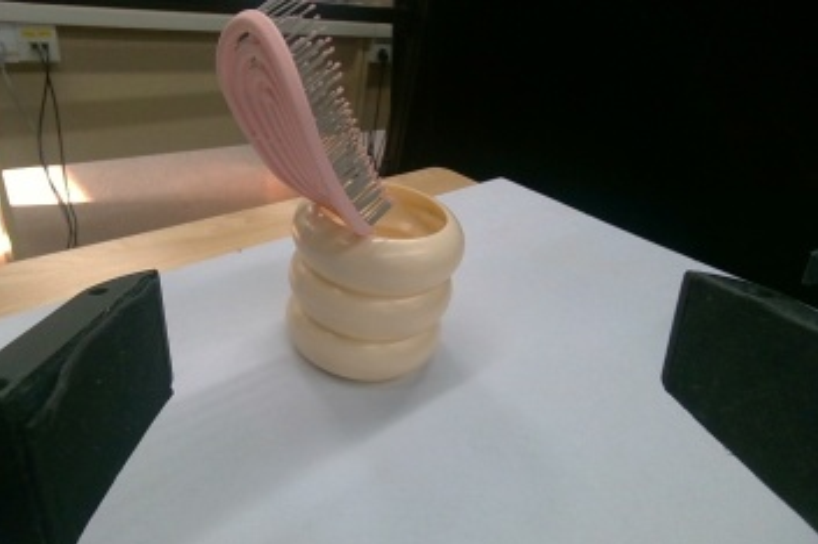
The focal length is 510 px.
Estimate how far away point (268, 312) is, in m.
0.363
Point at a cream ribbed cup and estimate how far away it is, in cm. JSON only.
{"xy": [370, 282], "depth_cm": 27.1}
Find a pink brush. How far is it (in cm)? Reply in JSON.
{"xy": [277, 73], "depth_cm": 19.7}
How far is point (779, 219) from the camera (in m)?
0.909
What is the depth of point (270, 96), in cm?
21.5
